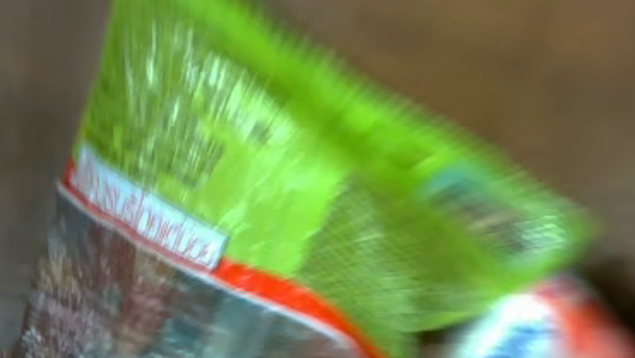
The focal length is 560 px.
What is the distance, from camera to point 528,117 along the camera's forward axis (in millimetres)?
175

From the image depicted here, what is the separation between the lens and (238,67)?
0.470 ft

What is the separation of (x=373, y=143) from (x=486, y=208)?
0.119ft

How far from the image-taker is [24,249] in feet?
0.628

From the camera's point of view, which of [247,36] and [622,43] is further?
[622,43]

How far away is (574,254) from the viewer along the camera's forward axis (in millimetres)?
181

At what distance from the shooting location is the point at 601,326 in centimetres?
15.6

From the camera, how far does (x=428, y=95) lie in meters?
0.176

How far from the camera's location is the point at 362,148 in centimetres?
14.4

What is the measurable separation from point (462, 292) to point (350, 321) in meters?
0.032

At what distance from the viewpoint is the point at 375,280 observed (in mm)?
138

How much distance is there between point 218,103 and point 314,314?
0.060 metres

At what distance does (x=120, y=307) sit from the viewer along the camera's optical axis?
0.166 metres

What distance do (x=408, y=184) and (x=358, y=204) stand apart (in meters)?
0.016

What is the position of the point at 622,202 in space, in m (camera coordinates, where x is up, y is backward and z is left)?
(-0.008, -0.178, -0.103)

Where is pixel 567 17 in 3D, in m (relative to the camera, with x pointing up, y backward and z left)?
(0.050, -0.170, -0.078)

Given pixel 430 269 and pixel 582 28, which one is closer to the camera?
pixel 430 269

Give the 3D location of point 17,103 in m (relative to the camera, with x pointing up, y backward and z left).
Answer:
(0.023, -0.184, 0.092)

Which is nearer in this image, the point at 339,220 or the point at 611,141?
the point at 339,220

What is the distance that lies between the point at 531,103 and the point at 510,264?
5.5 cm

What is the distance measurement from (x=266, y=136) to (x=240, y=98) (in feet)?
0.037
